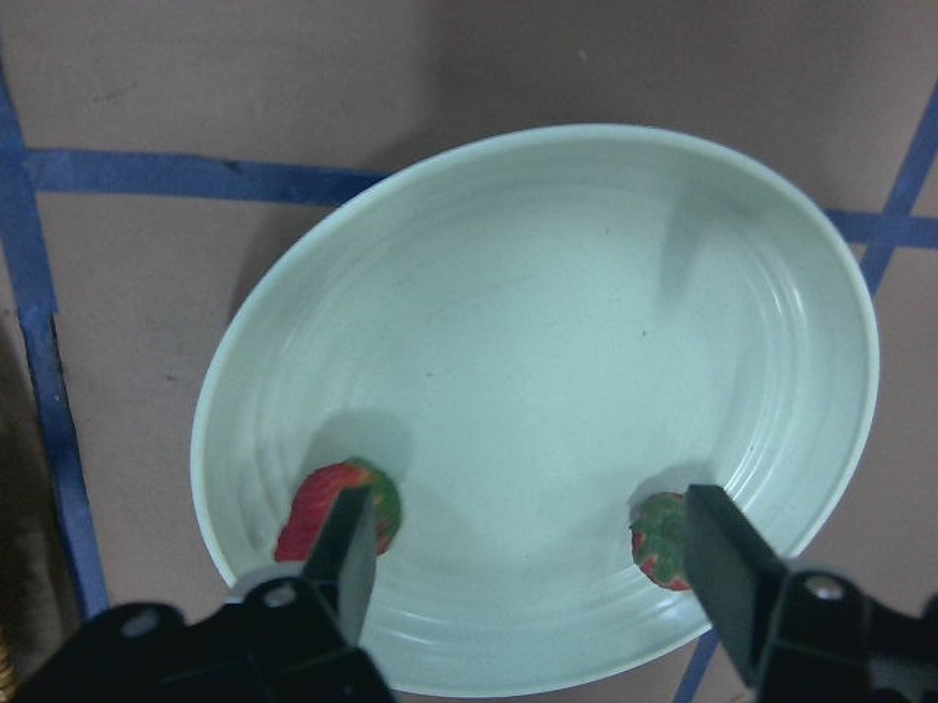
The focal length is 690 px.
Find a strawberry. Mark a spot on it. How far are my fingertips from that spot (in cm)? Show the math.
Where the fingertips would meet: pixel (529, 515), depth ≈ 15.9 cm
Strawberry: pixel (655, 527), depth ≈ 22.2 cm
Ahead = object depth - fingertip depth = 22.2 - 15.9 = 6.3 cm
Right of the fingertips ≈ 4.5 cm
Down from the fingertips ≈ 1.9 cm
Distance = sqrt(ahead^2 + right^2 + down^2) = sqrt(6.3^2 + 4.5^2 + 1.9^2) = 8.0 cm
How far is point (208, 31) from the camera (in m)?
0.148
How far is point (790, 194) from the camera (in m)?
0.164
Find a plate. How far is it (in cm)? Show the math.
Location: (559, 325)
Edges: (199, 523), (869, 300)
Size in pixels = sqrt((869 - 199)^2 + (523 - 300)^2) = 706 px
Physical size ≈ 18.8 cm
Distance from the camera = focal length * physical size / size in pixels = 690 * 18.8 / 706 = 18.4 cm
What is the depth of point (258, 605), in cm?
10.1
